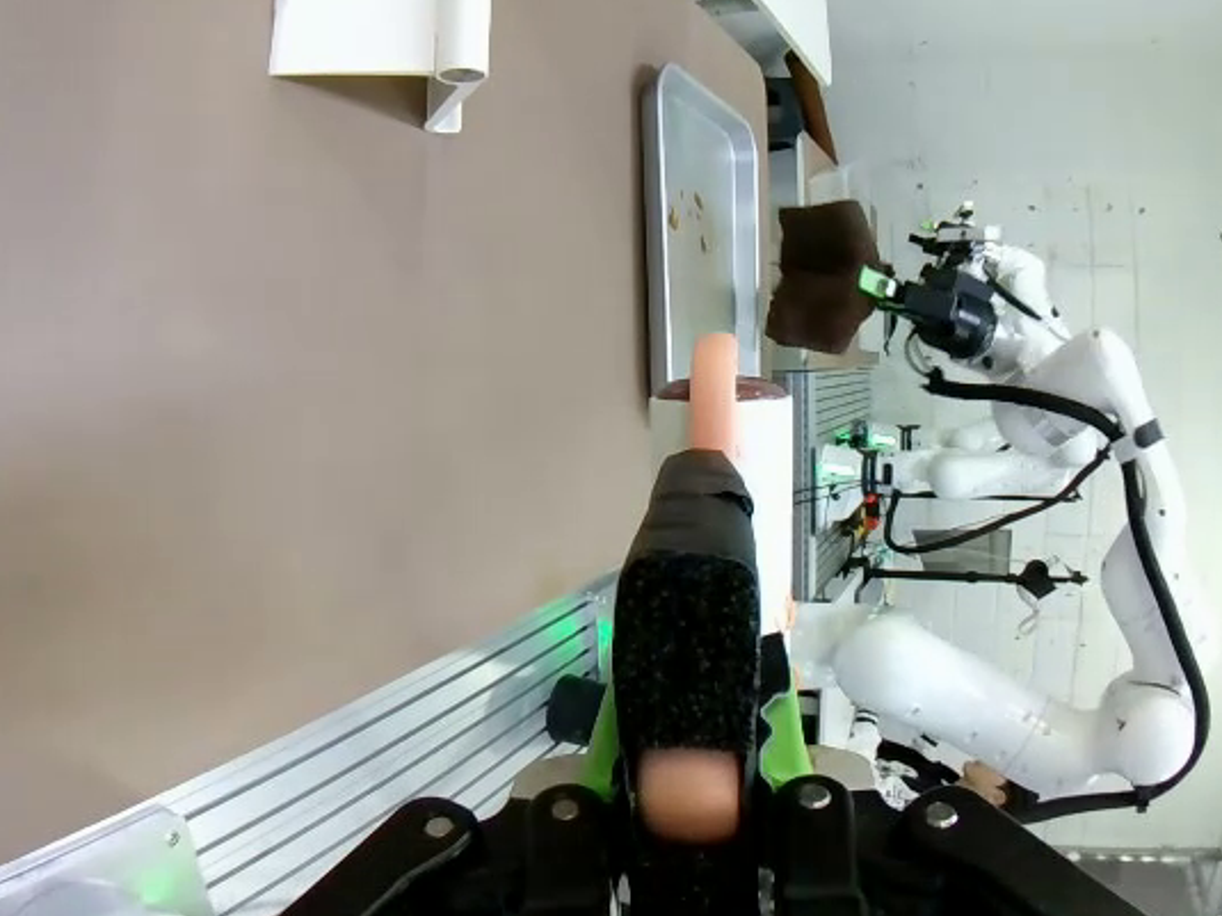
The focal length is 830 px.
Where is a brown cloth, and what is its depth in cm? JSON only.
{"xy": [816, 311], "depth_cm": 83.2}
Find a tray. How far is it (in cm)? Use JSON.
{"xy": [704, 225], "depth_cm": 89.9}
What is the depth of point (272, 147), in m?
0.370
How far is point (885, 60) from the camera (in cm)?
353.6
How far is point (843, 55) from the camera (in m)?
3.620
